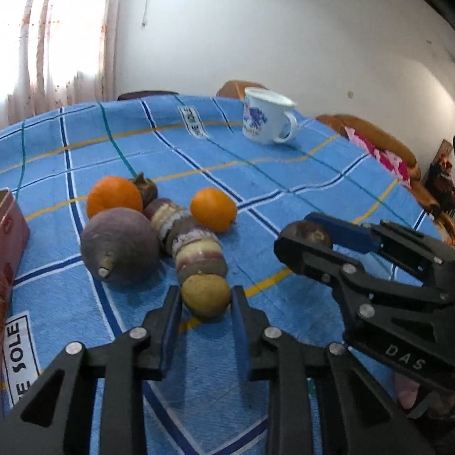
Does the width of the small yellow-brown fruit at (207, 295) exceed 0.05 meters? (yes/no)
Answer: No.
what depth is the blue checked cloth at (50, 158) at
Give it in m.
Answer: 0.250 meters.
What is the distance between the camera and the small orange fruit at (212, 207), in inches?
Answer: 6.5 inches.
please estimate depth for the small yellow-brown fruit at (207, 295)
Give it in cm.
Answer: 10.9 centimeters.
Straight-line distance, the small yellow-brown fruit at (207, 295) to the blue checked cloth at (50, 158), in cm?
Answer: 31.5 centimeters.
